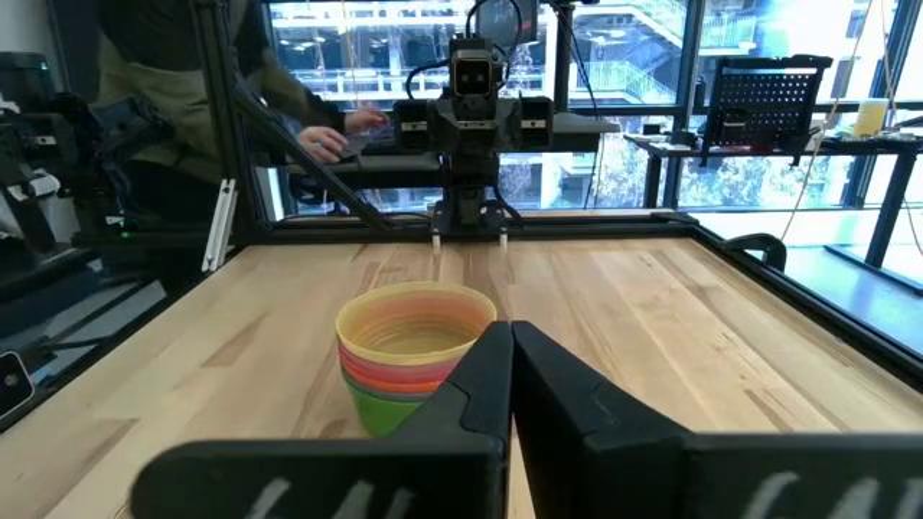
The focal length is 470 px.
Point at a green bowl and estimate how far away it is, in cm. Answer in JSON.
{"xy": [382, 415], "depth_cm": 31.4}
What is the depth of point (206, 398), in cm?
38.6
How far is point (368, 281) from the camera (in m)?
0.614
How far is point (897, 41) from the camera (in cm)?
324.1
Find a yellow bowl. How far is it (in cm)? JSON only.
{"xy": [411, 325], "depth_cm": 37.9}
